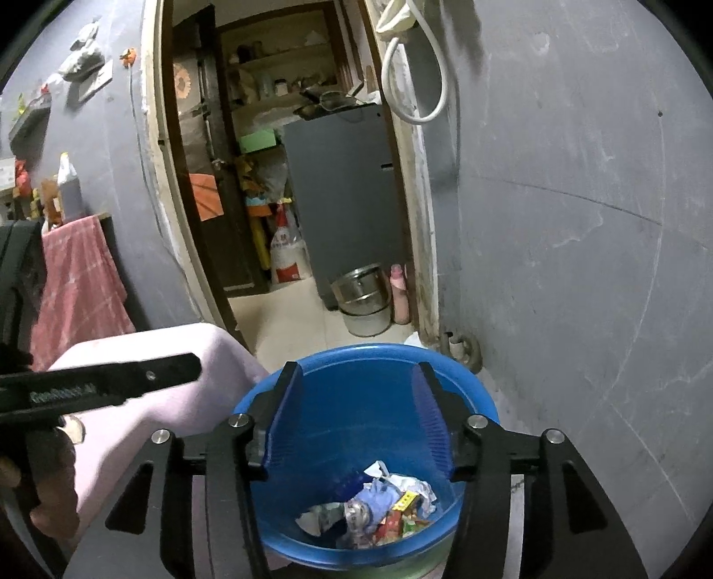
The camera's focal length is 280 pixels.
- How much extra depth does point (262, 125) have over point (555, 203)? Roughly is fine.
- 1167 millimeters
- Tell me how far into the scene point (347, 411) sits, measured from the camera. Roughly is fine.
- 358 millimeters
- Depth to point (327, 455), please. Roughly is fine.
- 368 millimeters
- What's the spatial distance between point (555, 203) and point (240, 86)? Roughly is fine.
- 2027 millimeters
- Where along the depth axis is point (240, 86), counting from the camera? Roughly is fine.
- 1381 millimeters
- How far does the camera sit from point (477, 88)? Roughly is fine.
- 431 millimeters
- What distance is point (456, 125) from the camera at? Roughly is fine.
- 581 millimeters
